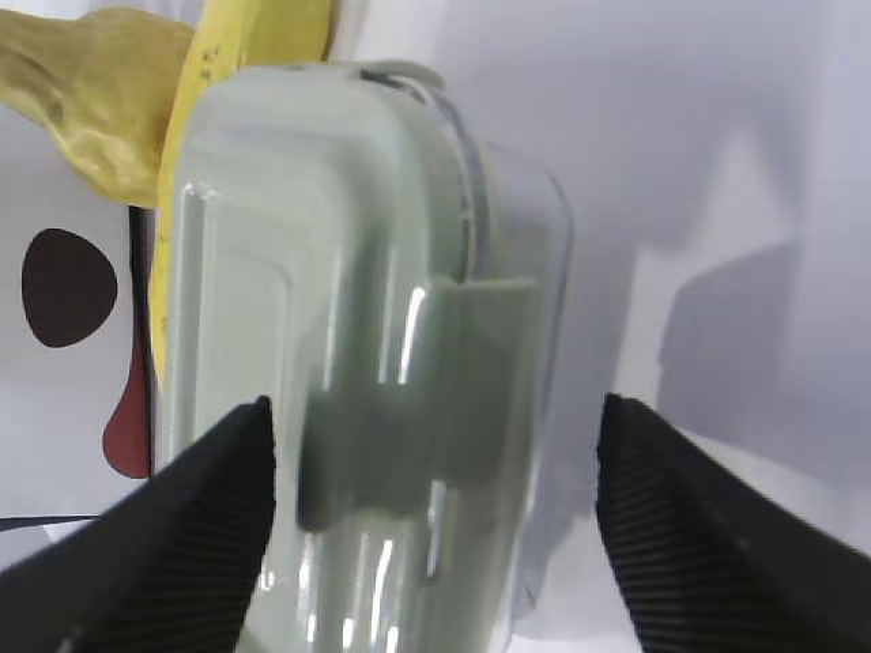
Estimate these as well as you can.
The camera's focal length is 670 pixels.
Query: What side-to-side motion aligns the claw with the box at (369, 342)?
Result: Left 1.0 cm.
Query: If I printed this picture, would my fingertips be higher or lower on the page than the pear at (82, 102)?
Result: Lower.
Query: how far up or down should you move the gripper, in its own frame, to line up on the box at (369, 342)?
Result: Up 2.1 cm.
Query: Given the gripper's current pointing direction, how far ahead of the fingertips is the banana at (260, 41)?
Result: Approximately 11.5 cm.
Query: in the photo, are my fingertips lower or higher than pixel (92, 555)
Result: Higher.
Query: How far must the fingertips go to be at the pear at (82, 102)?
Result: Approximately 19.2 cm.
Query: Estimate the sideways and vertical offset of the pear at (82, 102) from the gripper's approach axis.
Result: Left 11.9 cm, up 3.9 cm.
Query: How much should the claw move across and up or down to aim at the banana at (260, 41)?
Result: Left 4.8 cm, up 6.1 cm.
